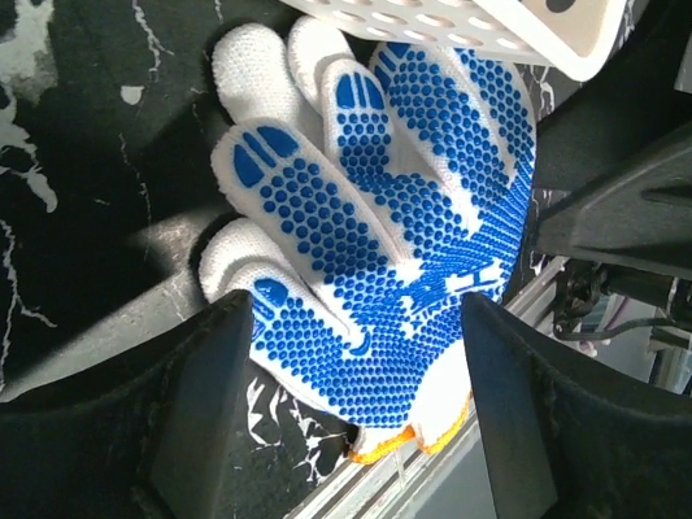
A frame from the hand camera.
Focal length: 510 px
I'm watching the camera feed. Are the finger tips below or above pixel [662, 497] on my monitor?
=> above
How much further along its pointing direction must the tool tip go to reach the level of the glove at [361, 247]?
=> 1.7 cm
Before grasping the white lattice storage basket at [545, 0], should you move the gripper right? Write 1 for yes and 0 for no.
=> 1
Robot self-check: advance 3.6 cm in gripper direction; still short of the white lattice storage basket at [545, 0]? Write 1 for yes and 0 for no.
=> 1
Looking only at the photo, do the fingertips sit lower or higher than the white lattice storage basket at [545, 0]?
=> lower
